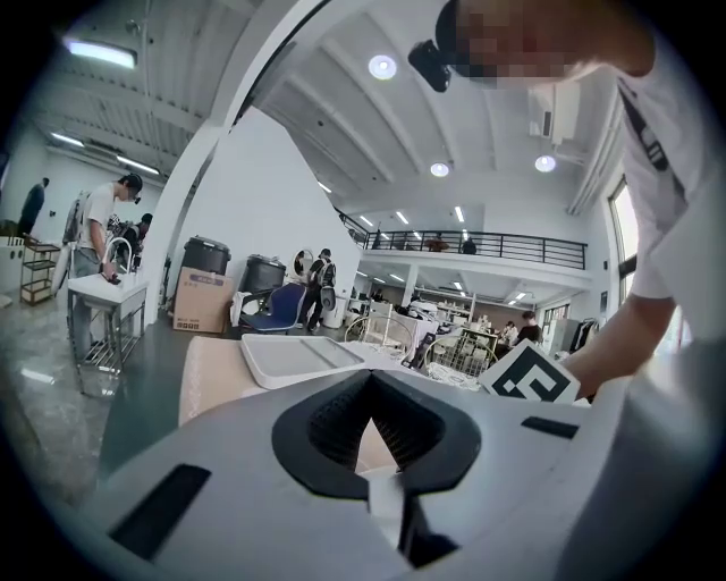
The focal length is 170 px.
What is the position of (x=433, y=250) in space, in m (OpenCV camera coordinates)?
(2.407, -1.343, 5.789)

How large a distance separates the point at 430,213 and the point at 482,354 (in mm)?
6237

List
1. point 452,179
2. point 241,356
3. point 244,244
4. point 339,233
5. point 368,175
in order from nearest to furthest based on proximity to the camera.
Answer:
1. point 241,356
2. point 244,244
3. point 339,233
4. point 452,179
5. point 368,175

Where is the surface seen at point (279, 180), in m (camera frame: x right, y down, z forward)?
(-1.517, -1.881, 2.541)

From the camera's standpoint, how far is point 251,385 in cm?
26.4

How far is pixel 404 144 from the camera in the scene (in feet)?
14.762

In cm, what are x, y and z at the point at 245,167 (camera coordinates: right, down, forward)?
(-189.1, -189.7, 203.3)

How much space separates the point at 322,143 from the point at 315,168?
150.5cm

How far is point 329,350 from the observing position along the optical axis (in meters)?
0.515

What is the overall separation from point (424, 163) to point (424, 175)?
0.528 metres

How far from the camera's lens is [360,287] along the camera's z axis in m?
9.205

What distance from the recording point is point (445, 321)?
4742 mm

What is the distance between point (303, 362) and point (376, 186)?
8.075 meters

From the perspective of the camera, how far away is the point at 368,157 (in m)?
5.277

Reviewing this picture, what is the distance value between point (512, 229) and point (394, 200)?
4393 millimetres

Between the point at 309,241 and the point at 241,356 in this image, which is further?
the point at 309,241

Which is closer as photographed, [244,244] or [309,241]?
[244,244]

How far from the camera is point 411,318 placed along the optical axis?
2069 mm

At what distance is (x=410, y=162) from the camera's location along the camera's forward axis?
210.09 inches

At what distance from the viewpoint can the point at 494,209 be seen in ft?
14.277

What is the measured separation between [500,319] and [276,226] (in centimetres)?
974.7

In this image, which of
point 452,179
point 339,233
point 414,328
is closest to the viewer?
point 414,328

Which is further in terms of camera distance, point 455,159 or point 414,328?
point 455,159
